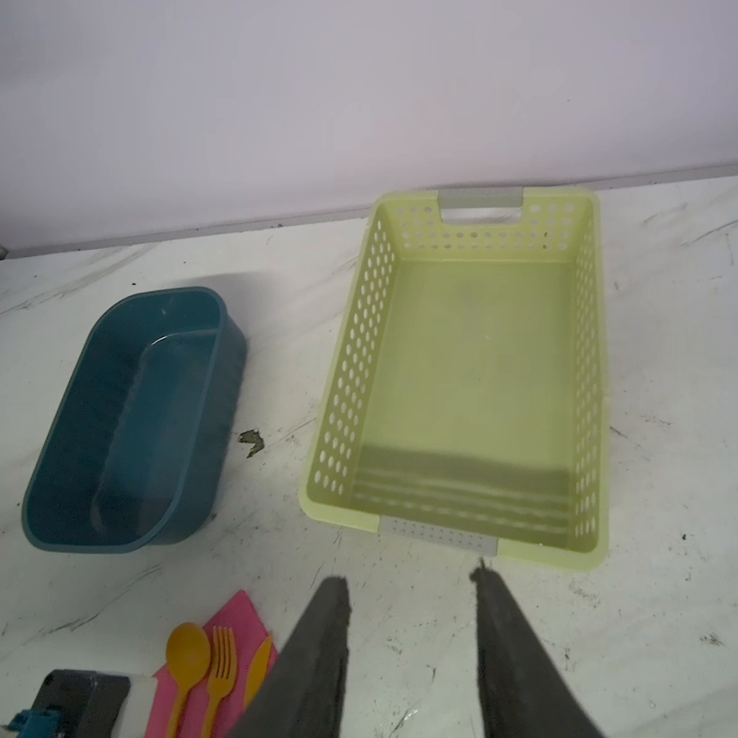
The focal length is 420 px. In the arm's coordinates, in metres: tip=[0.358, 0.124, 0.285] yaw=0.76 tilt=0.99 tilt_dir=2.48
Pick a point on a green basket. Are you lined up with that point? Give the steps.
Green basket: pixel (459, 449)
Going straight down, the gripper lands at: (479, 601)
Offset right in the picture ≈ -0.006 m
Offset up in the picture ≈ 0.113 m
Picture right, in the arm's axes = (cos(yaw), sin(yaw)) = (cos(0.76), sin(0.76)) = (0.725, 0.689)
Picture up, in the arm's axes = (-sin(yaw), cos(yaw)) = (-0.689, 0.725)
Move = offset right × picture right + offset up × picture up = -0.006 × (0.725, 0.689) + 0.113 × (-0.689, 0.725) = (-0.082, 0.078) m
Target = tip + move = (0.358, 0.124) + (-0.082, 0.078) = (0.276, 0.202) m
Distance to move = √((-0.082)² + 0.078²) = 0.113 m
Lined up (within 0.02 m)? 0.113 ≥ 0.02, so no
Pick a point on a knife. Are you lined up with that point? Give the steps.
Knife: pixel (262, 649)
Going straight down, the gripper lands at: (479, 601)
Offset right in the picture ≈ -0.177 m
Offset up in the picture ≈ -0.029 m
Picture right, in the arm's axes = (cos(yaw), sin(yaw)) = (cos(0.76), sin(0.76)) = (0.725, 0.689)
Picture up, in the arm's axes = (-sin(yaw), cos(yaw)) = (-0.689, 0.725)
Move = offset right × picture right + offset up × picture up = -0.177 × (0.725, 0.689) + (-0.029) × (-0.689, 0.725) = (-0.108, -0.143) m
Target = tip + move = (0.358, 0.124) + (-0.108, -0.143) = (0.250, -0.019) m
Distance to move = √((-0.108)² + (-0.143)²) = 0.179 m
Lined up (within 0.02 m)? 0.179 ≥ 0.02, so no
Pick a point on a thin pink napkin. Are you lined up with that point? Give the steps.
Thin pink napkin: pixel (238, 613)
Going straight down, the gripper lands at: (479, 601)
Offset right in the picture ≈ -0.204 m
Offset up in the picture ≈ -0.005 m
Picture right, in the arm's axes = (cos(yaw), sin(yaw)) = (cos(0.76), sin(0.76)) = (0.725, 0.689)
Picture up, in the arm's axes = (-sin(yaw), cos(yaw)) = (-0.689, 0.725)
Move = offset right × picture right + offset up × picture up = -0.204 × (0.725, 0.689) + (-0.005) × (-0.689, 0.725) = (-0.144, -0.144) m
Target = tip + move = (0.358, 0.124) + (-0.144, -0.144) = (0.214, -0.020) m
Distance to move = √((-0.144)² + (-0.144)²) = 0.204 m
Lined up (within 0.02 m)? 0.204 ≥ 0.02, so no
